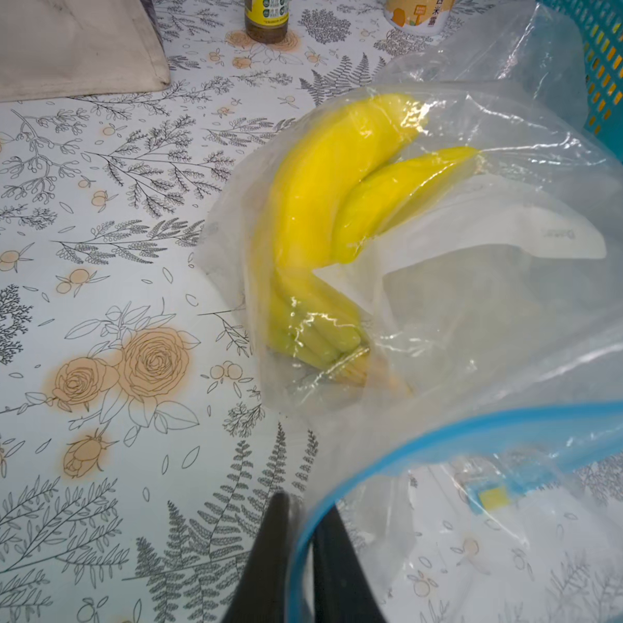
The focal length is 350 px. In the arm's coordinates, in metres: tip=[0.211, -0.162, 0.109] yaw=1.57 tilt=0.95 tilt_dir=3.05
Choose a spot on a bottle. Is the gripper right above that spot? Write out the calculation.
Bottle: at (271, 27)
Where the gripper would land: (296, 507)
Error right in the image: about -0.015 m
Error up in the image: about 0.392 m
Image right, in the arm's axes = (cos(yaw), sin(yaw)) = (cos(1.57), sin(1.57)) = (0.001, 1.000)
Image up, in the arm's axes = (-sin(yaw), cos(yaw)) = (-1.000, 0.001)
Move = error right * image right + error up * image up = -0.015 * (0.001, 1.000) + 0.392 * (-1.000, 0.001) = (-0.392, -0.015) m
Goal = tip + move = (0.211, -0.162) + (-0.392, -0.015) = (-0.181, -0.177) m
Length of the move = sqrt((-0.392)^2 + (-0.015)^2) = 0.392 m
Lined up (within 0.02 m)? 0.392 >= 0.02, so no
